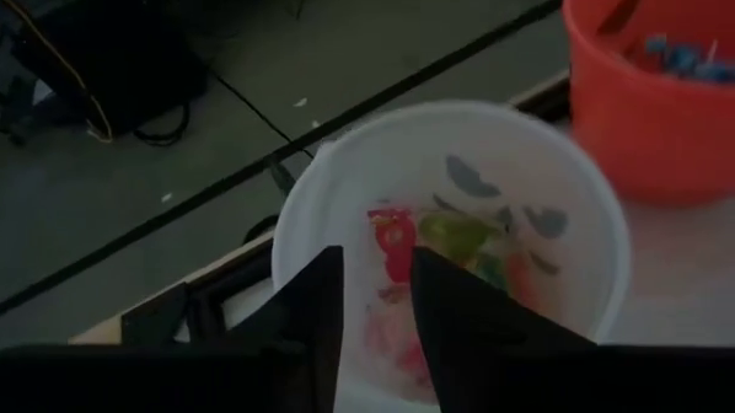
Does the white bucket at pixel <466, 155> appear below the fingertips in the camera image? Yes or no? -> No
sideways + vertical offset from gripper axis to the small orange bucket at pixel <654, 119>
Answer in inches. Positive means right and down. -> (+5.6, -1.0)
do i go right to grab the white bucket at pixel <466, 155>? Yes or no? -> Yes
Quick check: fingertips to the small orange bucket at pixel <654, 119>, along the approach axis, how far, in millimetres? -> 99
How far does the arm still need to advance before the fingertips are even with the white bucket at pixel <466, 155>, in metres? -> 0.119
